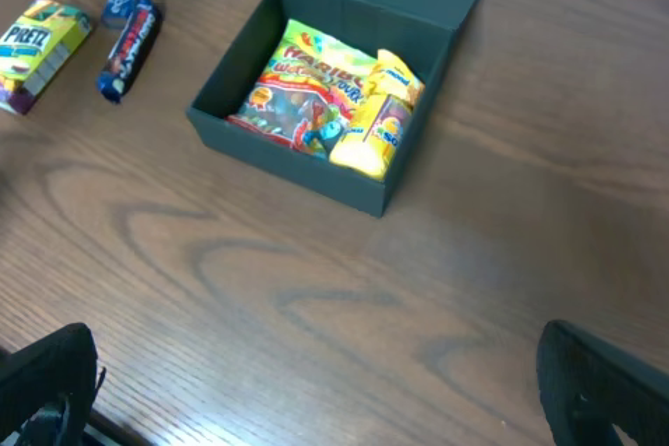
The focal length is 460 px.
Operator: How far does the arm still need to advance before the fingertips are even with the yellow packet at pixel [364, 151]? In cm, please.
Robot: It's 31.5 centimeters.
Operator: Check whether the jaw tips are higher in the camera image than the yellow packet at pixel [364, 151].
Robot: No.
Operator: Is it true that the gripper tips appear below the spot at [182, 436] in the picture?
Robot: No.
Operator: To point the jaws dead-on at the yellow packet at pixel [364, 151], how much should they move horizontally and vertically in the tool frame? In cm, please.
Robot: The gripper should go 4.7 centimeters right and 6.5 centimeters down.
